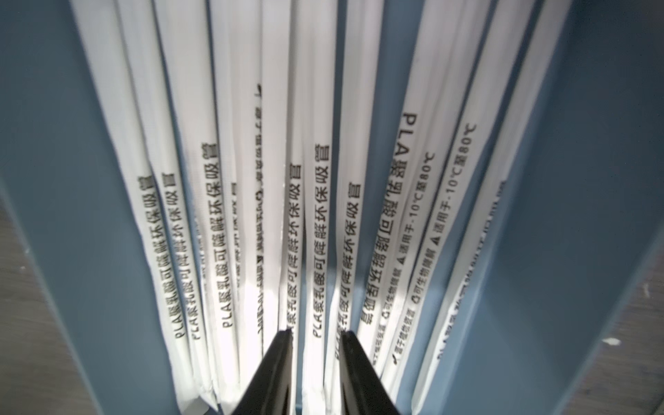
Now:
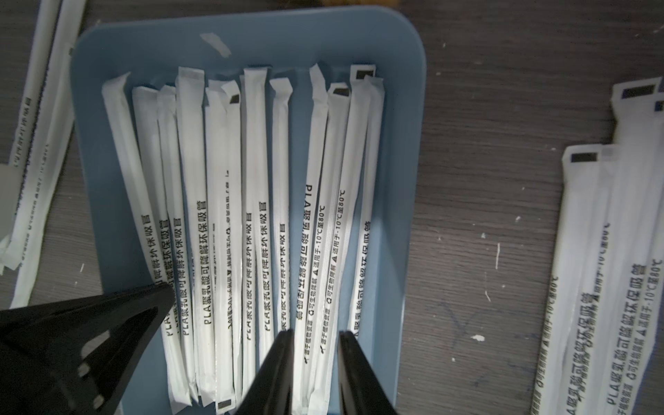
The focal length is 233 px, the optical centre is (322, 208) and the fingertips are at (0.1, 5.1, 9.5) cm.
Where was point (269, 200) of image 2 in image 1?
[334, 142]
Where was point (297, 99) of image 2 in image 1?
out of view
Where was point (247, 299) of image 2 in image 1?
[289, 297]
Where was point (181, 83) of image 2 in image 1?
out of view
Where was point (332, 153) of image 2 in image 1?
[465, 50]
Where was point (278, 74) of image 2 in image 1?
out of view
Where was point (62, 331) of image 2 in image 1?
out of view
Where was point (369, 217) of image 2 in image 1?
[507, 174]
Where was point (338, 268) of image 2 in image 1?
[439, 254]
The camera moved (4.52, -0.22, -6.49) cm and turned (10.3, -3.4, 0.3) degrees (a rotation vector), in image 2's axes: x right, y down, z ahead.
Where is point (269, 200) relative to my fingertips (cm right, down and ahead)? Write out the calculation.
Match in image 1: (334, 142)
Lens distortion: small
With the camera's turn undone = (334, 142) rotated by (-10.3, 3.4, -0.3) degrees = (347, 185)
Disparity in x = 347 − 269 = 78 px
Pixels from centre = 347 − 322 = 25 px
Depth = (focal length × move right − pixels from centre × move ahead) ÷ disparity = (233 × 4.52 − 25 × (-6.49)) ÷ 78 = (1053.16 − (-162.25)) ÷ 78 = 1215.41 ÷ 78 = 15.6 cm
Right of the camera = (x − centre x) × depth ÷ focal length = (269 − 322) × 15.6 ÷ 233 = -3.5 cm
Down from the camera = (y − centre y) × depth ÷ focal length = (200 − 208) × 15.6 ÷ 233 = -0.5 cm
From the fingertips = (right, down, depth) − fingertips = (-3.5, -0.5, 15.6) − (0.1, 5.1, 9.5) = (-3.6, -5.6, 6.1) cm
Would the fingertips close on that exact spot? no
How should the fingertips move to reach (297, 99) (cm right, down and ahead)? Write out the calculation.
Match in image 1: out of view, so can't triangulate
Depth ≈ 14.4 cm
Right of the camera ≈ -1.5 cm
Down from the camera ≈ -6.3 cm
From the fingertips = (right, down, depth) − fingertips = (-1.5, -6.3, 14.4) − (0.1, 5.1, 9.5) = (-1.6, -11.4, 4.9) cm
Would the fingertips close on that exact spot? no
